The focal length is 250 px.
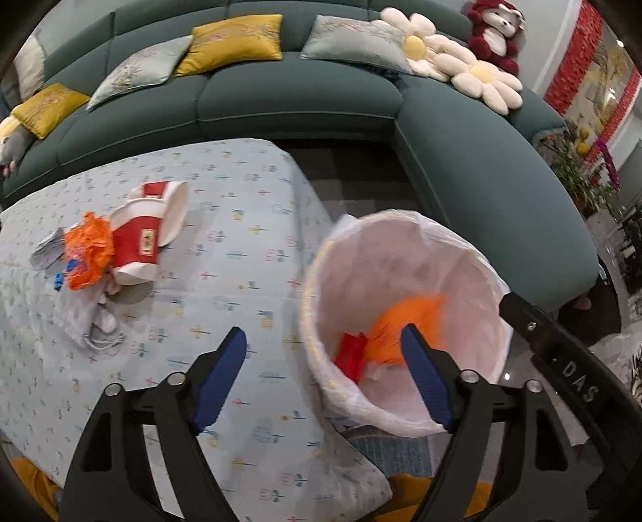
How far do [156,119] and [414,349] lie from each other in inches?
36.19

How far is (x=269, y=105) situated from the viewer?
658 mm

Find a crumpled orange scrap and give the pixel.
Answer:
(88, 249)

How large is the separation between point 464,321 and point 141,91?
3.848 ft

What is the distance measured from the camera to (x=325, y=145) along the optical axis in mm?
1087

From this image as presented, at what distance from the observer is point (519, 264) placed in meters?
0.41

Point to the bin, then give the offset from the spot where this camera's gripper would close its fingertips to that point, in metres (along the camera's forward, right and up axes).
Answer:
(317, 257), offset (0.111, -0.004, 0.038)

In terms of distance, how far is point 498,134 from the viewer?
645mm

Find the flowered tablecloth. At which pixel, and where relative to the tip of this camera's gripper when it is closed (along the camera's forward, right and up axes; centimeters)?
(241, 225), offset (15.7, -9.8, 7.8)

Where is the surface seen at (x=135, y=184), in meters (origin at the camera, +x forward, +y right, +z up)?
(0.309, -0.309, 0.127)

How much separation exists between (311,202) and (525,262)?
18.88 inches

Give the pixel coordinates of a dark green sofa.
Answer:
(305, 96)

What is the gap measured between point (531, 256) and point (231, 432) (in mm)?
628

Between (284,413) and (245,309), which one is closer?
(284,413)

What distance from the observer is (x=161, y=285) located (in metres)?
0.24

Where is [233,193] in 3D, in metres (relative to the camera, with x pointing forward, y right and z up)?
(0.312, -0.120, 0.091)

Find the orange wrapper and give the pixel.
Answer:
(405, 321)

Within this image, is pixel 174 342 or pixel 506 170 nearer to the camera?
pixel 174 342

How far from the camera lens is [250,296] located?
246 mm

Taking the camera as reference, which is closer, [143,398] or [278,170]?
[143,398]

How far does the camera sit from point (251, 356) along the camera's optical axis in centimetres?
21.5

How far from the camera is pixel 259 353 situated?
0.22 m
